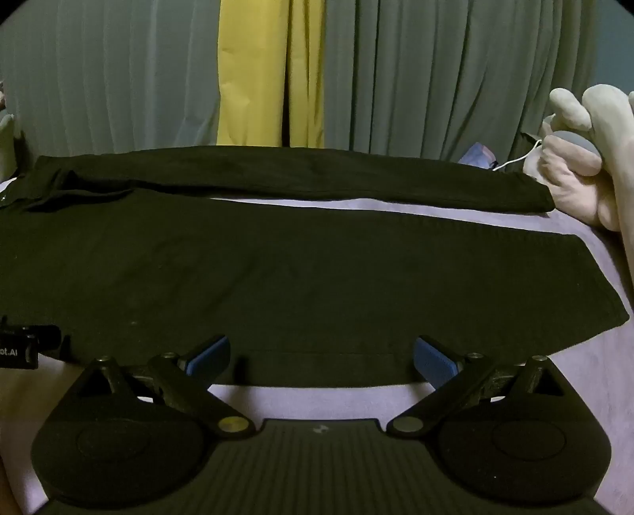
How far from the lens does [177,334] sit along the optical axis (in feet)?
0.64

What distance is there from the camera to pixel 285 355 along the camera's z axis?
0.623 feet

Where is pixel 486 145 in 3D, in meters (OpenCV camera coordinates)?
(0.737, -0.579, 1.115)

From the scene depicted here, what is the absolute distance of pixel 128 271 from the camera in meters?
0.24

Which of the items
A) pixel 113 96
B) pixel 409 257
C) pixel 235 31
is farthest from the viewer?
pixel 113 96

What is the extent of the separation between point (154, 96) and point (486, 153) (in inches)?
54.37

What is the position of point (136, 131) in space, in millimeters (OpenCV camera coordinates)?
(-762, -581, 939)

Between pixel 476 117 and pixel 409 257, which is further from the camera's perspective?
pixel 476 117

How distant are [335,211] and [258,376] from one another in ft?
0.67

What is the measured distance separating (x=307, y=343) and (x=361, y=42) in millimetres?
1029

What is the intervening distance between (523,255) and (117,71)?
1400 millimetres

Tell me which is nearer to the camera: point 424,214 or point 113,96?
point 424,214

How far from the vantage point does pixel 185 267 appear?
248 millimetres

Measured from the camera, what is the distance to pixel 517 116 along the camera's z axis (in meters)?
1.01

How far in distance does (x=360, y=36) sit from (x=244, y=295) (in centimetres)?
100.0

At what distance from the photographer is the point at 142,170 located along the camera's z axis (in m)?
0.36

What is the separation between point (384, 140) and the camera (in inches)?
40.94

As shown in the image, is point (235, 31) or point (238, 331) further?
point (235, 31)

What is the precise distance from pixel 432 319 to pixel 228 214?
23.3 centimetres

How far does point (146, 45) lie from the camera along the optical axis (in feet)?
2.33

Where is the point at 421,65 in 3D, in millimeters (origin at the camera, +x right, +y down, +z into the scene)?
(356, -761, 854)

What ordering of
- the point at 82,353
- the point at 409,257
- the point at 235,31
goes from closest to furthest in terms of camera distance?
the point at 82,353, the point at 409,257, the point at 235,31

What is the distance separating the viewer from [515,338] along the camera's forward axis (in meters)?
0.20
